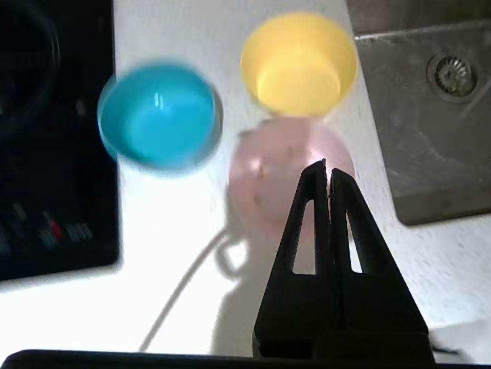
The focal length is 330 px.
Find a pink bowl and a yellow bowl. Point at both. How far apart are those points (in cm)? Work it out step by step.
Pink bowl: at (290, 142), depth ≈ 35.2 cm
Yellow bowl: at (299, 55), depth ≈ 38.7 cm
Difference across the image ≈ 10.7 cm
Depth difference = 38.7 - 35.2 = 3.5 cm
Straight-line distance = √(difference across the image² + depth difference²) = √(10.7² + 3.5²) = 11.3 cm
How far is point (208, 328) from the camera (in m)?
0.33
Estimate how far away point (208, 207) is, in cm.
35.7
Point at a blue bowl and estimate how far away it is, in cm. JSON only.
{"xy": [156, 104], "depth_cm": 37.1}
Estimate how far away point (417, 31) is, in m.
0.66
